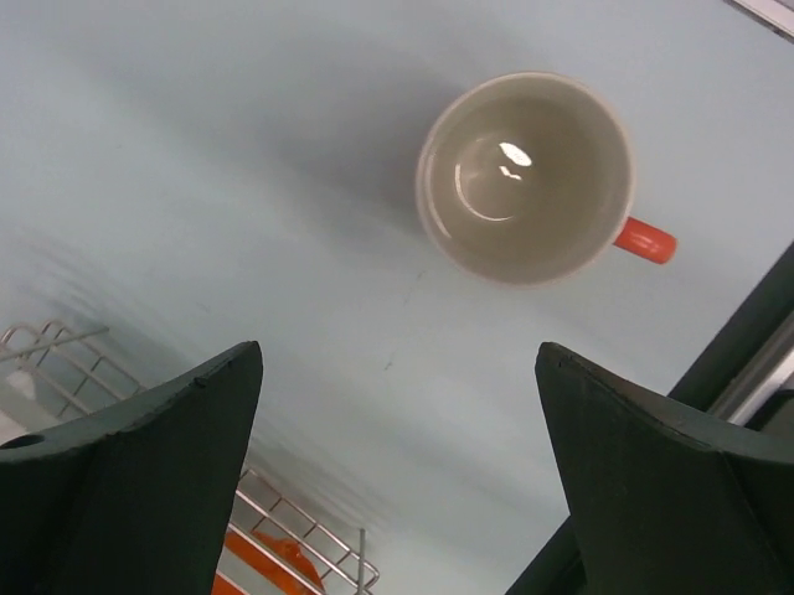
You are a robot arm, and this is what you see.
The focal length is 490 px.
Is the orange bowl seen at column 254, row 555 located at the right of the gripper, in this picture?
no
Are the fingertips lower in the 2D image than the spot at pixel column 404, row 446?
no
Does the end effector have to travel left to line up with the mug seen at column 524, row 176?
no
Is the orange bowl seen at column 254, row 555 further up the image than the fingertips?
no
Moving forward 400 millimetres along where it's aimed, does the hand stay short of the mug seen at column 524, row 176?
no
